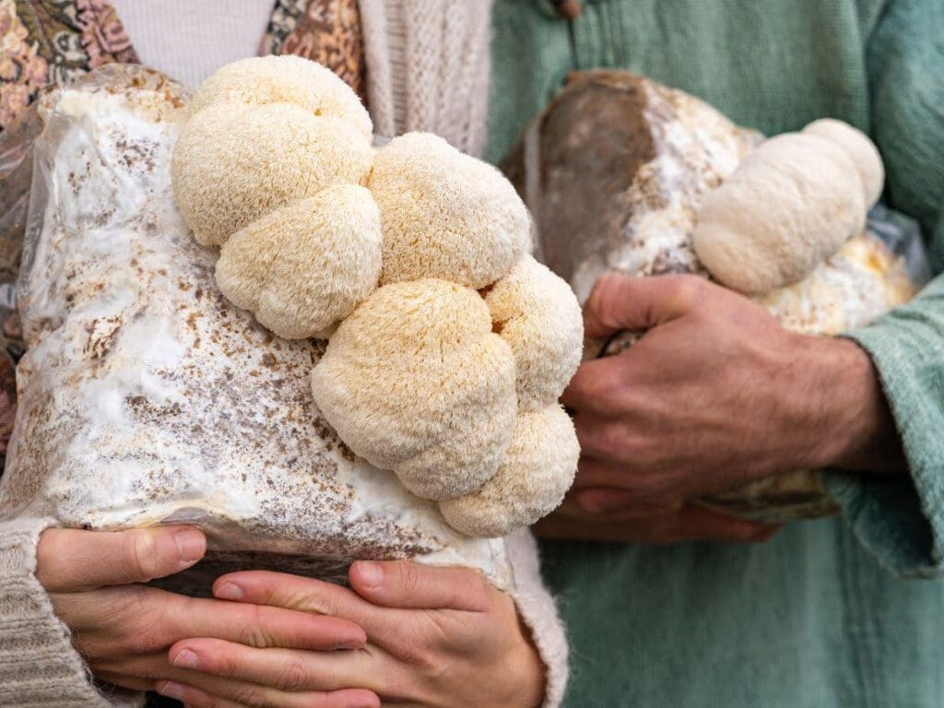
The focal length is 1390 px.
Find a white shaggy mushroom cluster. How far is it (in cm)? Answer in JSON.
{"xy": [391, 287], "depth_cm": 49.9}
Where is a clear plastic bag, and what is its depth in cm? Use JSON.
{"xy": [645, 222], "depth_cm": 65.8}
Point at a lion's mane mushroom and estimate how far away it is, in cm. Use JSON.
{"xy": [421, 386], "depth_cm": 48.5}
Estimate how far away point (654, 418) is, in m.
0.653
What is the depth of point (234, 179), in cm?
48.7
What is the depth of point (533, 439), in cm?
51.5
